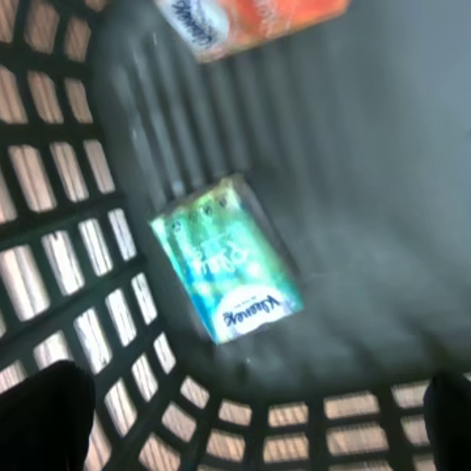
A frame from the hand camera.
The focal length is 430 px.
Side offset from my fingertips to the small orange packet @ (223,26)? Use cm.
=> Left: 1.4 centimetres
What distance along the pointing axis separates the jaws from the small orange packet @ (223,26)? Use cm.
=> Approximately 13.4 centimetres
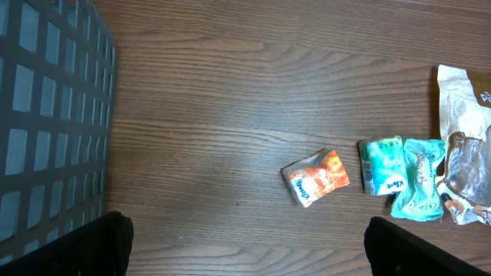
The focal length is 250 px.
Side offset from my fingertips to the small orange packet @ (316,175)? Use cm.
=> Right: 8.9 centimetres
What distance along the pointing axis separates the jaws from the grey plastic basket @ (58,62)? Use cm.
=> Approximately 10.9 centimetres
